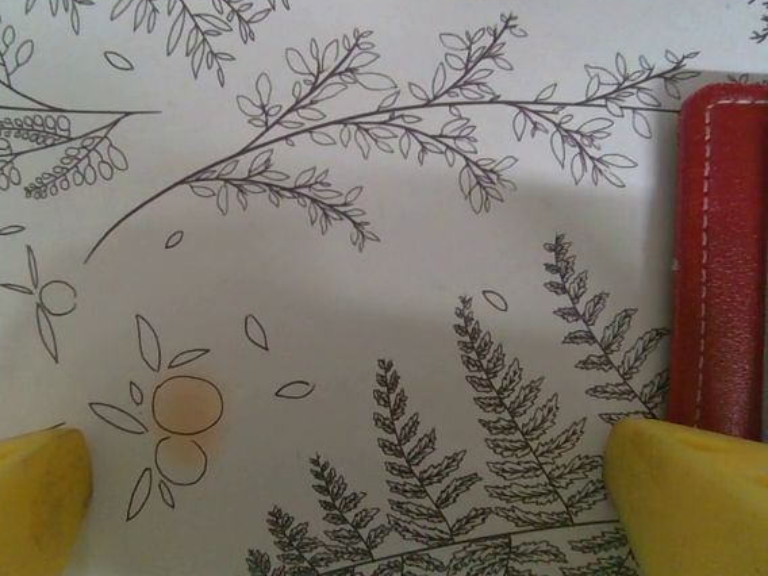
Query: Report the horizontal and vertical correction that brings the gripper in line with the red card holder at (715, 392). Report lengths in cm. No need to be exact. Digits only. Positive means left and down.
Result: [-6, -1]
